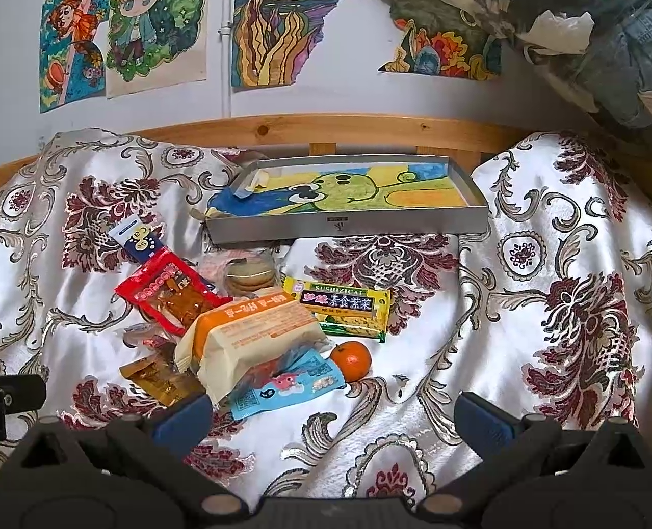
1. depth of the point at column 394, row 458
No need to be exact.
about 20 cm
2. Depth-wise, the point at column 73, row 193 or the point at column 242, row 314: which comes first?
the point at column 242, row 314
3. What's the as-the-crow-flies distance from the point at column 102, row 60 to the point at column 495, row 31? No need to be exact.
about 78 cm
4. How far is the point at column 345, row 401 from me, looking through this camera? No need to be exact.
about 26 cm
5. distance camera the point at column 495, row 31
No need to be exact.
about 45 cm
6. Tell me the distance between the point at column 309, row 48 and the point at column 242, row 314. No need to be exact.
about 58 cm
7. What depth would a depth sensor at the camera report for the point at column 102, row 60? No need to be exact.
about 65 cm
8. Give me the range from the camera to the point at column 309, row 48. No need to be exact.
about 64 cm
